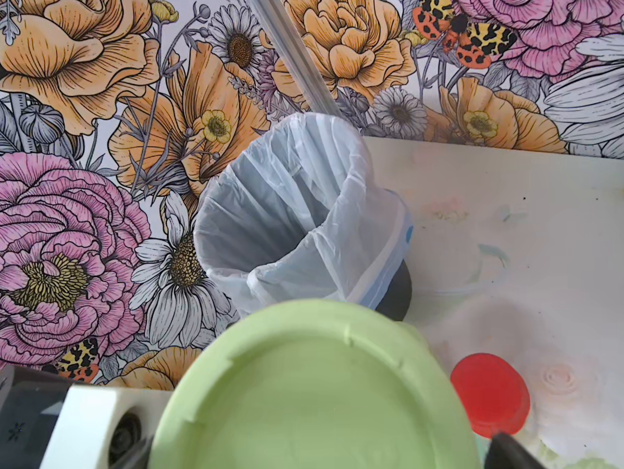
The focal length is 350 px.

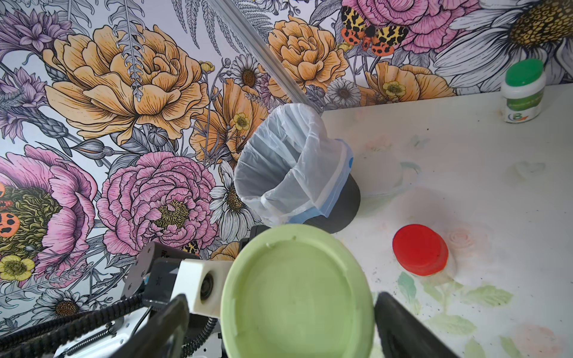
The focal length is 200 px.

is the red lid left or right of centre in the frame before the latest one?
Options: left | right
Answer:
right
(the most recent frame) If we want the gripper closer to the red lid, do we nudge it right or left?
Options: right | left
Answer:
right
